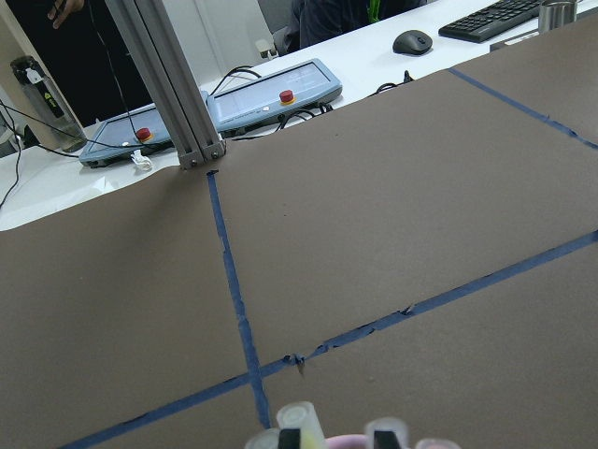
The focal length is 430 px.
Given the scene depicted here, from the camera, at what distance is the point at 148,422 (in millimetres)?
329

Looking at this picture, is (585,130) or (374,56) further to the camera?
(374,56)

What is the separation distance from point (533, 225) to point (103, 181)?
809 millimetres

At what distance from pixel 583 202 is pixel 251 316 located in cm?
31.6

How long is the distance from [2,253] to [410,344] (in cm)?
55.8

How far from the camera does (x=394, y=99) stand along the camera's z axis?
64.3 cm

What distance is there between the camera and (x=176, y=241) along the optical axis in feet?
1.655

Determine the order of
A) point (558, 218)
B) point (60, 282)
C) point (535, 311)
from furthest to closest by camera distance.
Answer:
point (60, 282), point (558, 218), point (535, 311)

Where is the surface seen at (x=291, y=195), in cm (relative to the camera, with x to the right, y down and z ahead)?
(-1.1, -3.4, 52.0)

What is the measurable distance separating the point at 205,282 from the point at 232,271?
0.029m

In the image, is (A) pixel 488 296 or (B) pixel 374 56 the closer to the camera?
(A) pixel 488 296

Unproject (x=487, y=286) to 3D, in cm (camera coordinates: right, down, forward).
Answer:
(15.0, 5.1, 34.6)

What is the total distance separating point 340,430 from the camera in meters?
0.287

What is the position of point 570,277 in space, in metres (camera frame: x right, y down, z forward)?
(0.209, 0.042, 0.333)

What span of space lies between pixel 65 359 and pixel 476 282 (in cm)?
37.5

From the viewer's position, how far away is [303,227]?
465 mm

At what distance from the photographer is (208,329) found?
1.265ft

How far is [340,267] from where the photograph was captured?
40.4 centimetres

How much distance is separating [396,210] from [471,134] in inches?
6.27

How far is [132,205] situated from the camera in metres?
0.598

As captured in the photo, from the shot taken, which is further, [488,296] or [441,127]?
[441,127]

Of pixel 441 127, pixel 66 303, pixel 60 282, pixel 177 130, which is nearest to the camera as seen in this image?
pixel 66 303

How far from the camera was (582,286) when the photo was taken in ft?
1.063
